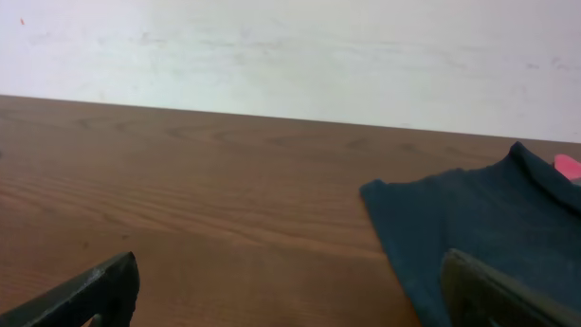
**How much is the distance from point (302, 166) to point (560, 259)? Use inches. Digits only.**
12.1

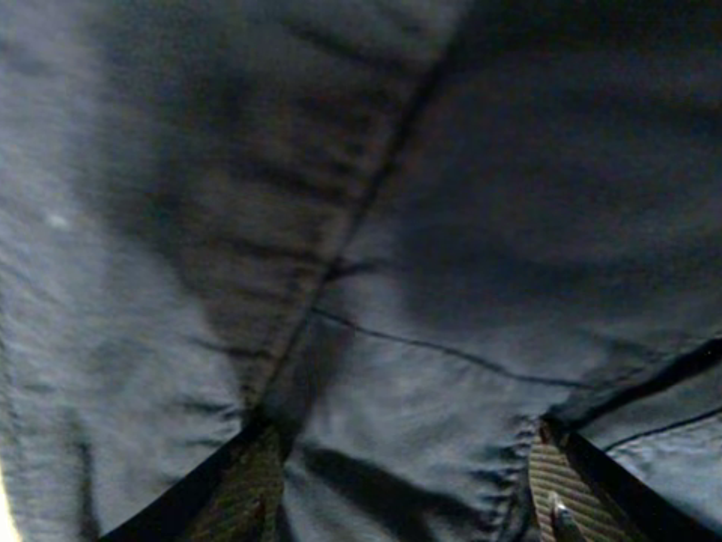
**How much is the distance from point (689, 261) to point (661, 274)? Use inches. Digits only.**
0.2

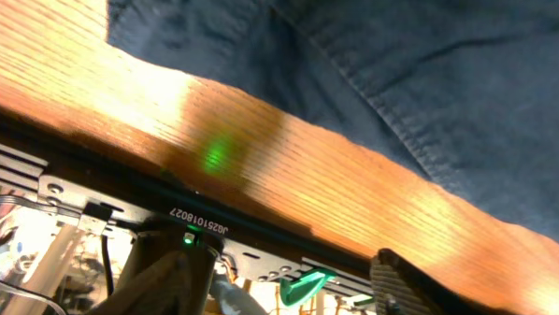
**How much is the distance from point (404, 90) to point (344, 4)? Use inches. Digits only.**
2.0

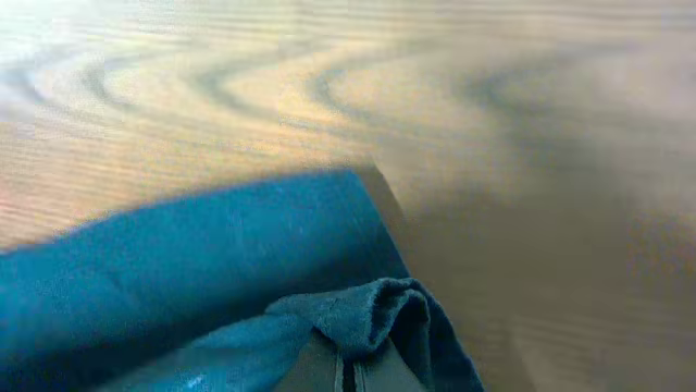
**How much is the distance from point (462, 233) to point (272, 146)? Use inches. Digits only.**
5.3

